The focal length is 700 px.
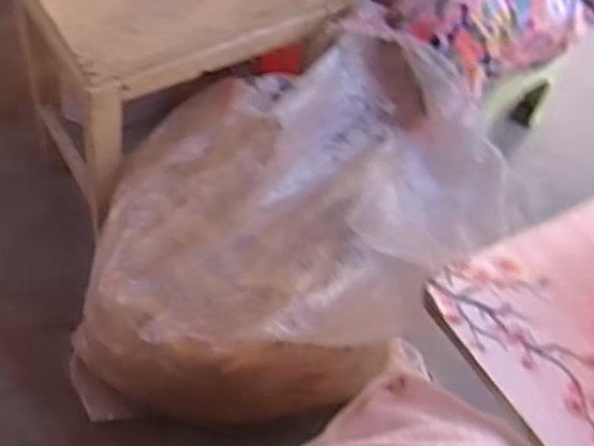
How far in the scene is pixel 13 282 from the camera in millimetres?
1106

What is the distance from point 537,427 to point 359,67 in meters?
0.484

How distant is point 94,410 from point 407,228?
507 mm

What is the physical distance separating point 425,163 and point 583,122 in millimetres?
690

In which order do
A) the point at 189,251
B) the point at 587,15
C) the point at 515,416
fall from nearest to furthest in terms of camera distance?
the point at 515,416 → the point at 189,251 → the point at 587,15

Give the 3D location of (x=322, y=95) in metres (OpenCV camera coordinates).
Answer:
(0.025, -0.149, 0.848)

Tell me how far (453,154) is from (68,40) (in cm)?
49.2

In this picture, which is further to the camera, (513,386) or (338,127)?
(338,127)

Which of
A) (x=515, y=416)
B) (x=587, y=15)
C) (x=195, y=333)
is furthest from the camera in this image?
(x=587, y=15)

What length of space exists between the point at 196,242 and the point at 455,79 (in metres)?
0.363

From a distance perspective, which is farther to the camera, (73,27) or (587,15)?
(587,15)

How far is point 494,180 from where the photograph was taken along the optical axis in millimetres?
933

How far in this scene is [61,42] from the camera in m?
0.778

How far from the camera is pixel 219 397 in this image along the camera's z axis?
954 mm

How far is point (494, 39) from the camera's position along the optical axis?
0.892m

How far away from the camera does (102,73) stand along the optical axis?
75.8 cm

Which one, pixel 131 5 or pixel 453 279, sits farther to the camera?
pixel 131 5

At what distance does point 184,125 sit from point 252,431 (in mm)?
415

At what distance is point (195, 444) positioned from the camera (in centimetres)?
94.4

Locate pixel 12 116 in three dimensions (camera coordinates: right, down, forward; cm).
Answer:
(-53.2, -20.2, 124.1)

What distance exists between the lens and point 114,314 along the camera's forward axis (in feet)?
2.586

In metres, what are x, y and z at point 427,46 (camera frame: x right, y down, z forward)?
(0.146, -0.206, 0.872)

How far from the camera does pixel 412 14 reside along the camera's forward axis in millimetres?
881
